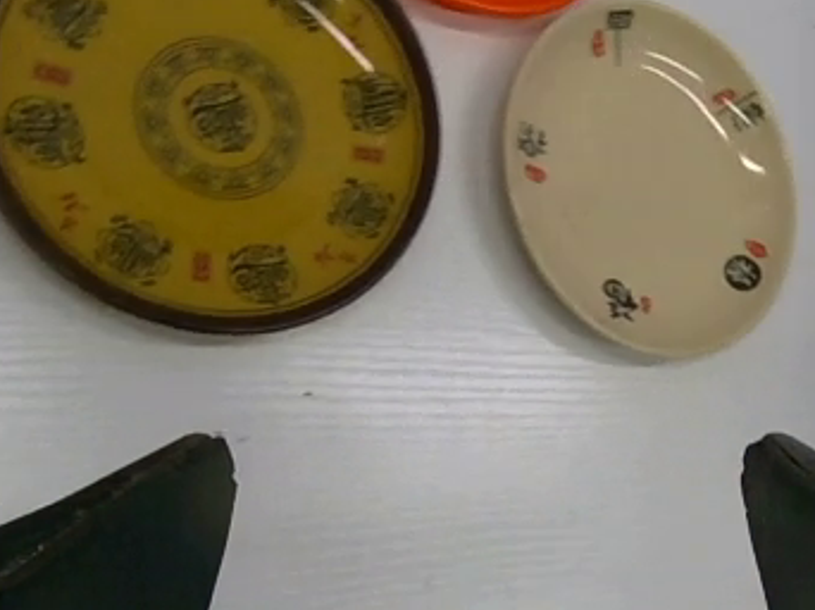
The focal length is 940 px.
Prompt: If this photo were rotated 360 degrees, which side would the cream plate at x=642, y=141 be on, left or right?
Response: Right.

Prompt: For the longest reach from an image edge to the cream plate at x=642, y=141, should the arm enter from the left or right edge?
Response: Left.

